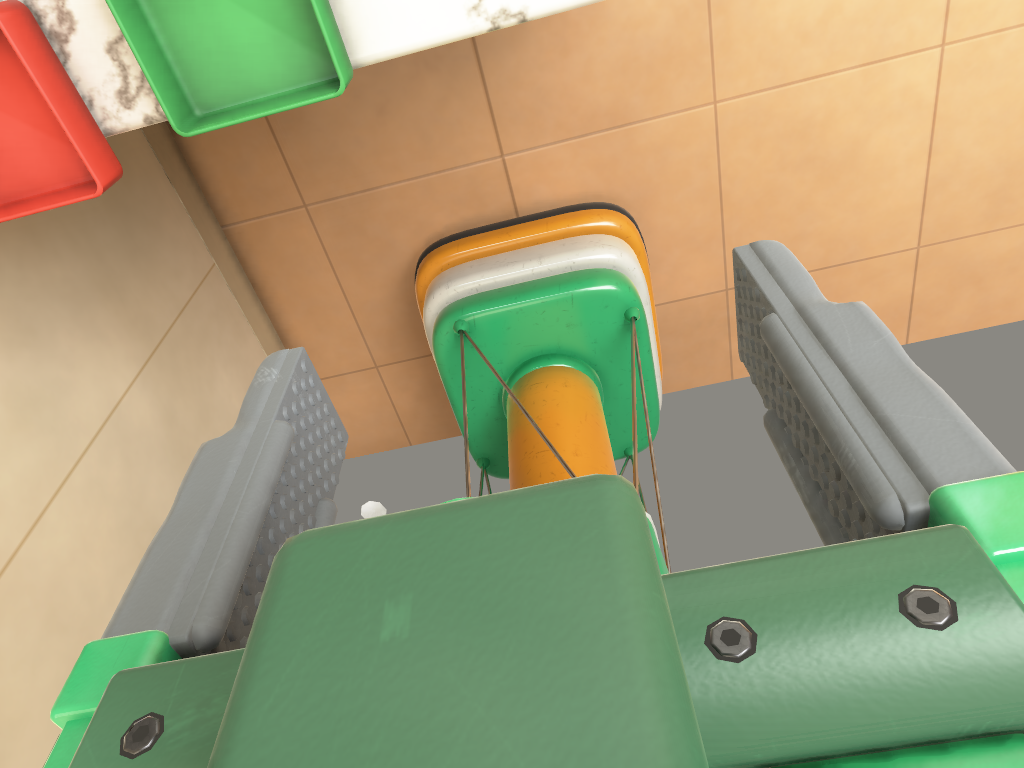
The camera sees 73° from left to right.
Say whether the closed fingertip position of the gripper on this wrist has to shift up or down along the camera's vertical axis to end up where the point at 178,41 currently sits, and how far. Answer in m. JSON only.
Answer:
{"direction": "up", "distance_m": 0.198}

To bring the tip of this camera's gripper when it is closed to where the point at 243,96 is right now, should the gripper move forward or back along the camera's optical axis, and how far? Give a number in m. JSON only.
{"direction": "forward", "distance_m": 0.277}

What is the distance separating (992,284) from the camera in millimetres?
1512

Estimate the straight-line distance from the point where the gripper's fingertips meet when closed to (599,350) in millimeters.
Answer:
1075

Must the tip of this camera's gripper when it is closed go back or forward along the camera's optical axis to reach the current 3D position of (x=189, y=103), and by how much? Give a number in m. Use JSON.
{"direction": "forward", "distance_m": 0.277}

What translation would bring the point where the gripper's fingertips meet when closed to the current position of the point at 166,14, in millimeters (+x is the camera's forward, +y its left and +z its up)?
(249, 206, 210)

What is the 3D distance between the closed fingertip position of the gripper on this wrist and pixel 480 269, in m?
1.092

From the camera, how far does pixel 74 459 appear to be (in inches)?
34.49

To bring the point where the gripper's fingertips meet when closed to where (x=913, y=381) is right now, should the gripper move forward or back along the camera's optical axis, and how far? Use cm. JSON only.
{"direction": "back", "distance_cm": 5.8}

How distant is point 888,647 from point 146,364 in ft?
3.809

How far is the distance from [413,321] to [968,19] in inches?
45.93

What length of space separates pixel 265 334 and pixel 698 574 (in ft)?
4.940

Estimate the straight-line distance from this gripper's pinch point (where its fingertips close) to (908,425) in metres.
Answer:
0.084

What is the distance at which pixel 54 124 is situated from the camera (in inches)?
17.40

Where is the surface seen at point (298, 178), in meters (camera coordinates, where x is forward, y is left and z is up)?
(1.325, 0.409, 0.394)

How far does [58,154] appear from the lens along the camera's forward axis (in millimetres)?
453

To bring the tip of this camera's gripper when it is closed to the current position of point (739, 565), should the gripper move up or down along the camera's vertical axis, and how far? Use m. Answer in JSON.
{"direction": "down", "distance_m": 0.027}

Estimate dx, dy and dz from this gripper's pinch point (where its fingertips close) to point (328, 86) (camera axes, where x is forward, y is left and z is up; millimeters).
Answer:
(266, 115, 175)

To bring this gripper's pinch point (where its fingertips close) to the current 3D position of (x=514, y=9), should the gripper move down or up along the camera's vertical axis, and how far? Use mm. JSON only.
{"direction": "up", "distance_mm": 216}

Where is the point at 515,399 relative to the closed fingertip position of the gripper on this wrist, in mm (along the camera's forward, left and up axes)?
(860, -2, -31)
